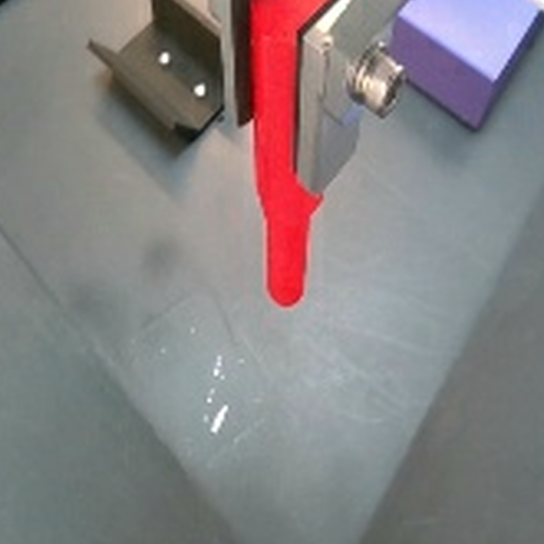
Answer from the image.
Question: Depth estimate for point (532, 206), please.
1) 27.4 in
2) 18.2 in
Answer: 2

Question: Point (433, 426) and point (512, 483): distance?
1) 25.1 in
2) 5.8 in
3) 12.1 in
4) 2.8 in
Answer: 4

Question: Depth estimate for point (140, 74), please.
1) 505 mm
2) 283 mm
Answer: 1

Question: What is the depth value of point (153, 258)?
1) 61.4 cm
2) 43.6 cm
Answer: 2

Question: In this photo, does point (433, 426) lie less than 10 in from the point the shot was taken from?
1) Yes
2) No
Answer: 2

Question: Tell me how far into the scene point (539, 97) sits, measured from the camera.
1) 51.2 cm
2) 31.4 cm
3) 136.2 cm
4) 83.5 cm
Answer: 1

